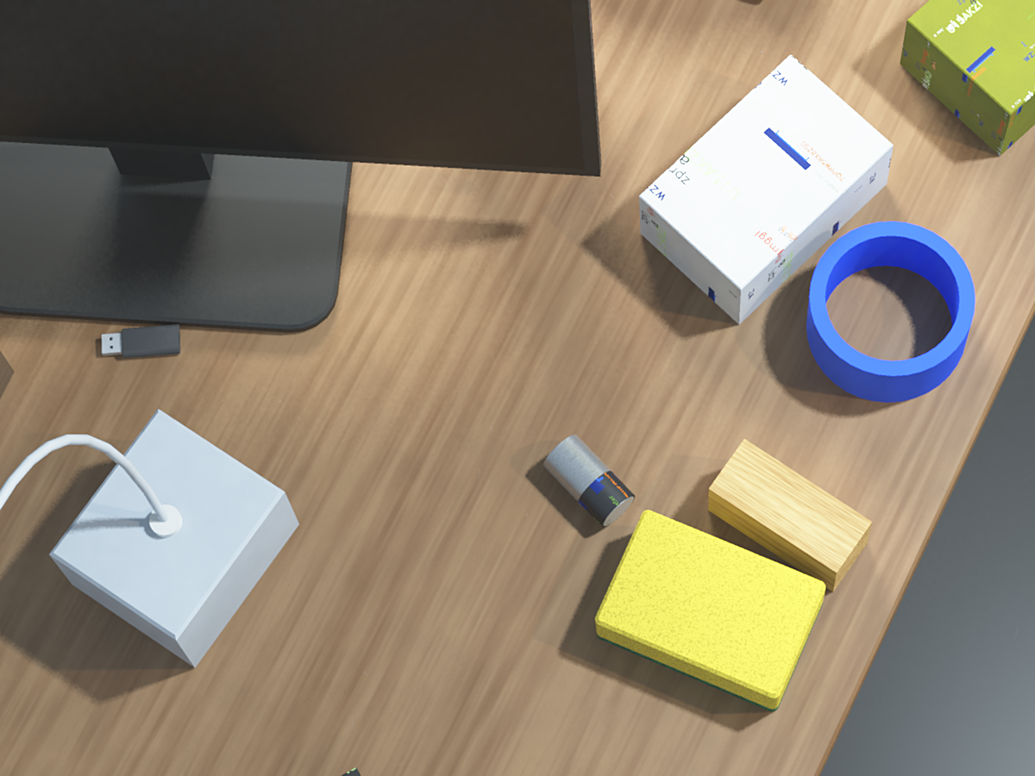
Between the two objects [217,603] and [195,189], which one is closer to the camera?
[217,603]

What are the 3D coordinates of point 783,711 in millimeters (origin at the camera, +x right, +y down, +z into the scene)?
(149, 181, 1656)

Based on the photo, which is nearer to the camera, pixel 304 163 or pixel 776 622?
pixel 776 622

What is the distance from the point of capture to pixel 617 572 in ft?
5.410

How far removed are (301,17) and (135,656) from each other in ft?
1.303

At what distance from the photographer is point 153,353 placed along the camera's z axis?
1.738 m

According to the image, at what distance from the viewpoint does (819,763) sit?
1.646m

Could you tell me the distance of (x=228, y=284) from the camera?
1.745 m

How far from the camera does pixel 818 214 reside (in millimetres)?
1686

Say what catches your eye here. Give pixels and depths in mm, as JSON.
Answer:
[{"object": "battery", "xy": [589, 480], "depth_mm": 1678}, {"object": "block", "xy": [788, 515], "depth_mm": 1648}]

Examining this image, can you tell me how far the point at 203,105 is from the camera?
1.636 meters

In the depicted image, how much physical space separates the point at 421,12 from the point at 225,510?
12.38 inches

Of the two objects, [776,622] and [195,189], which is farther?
[195,189]

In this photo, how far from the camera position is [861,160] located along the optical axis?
66.74 inches

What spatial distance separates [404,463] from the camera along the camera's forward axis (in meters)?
1.714

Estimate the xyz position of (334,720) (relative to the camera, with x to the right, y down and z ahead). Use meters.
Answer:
(-0.103, 0.188, 1.668)

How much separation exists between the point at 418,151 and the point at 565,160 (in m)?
0.083

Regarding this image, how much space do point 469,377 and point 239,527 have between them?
178 mm
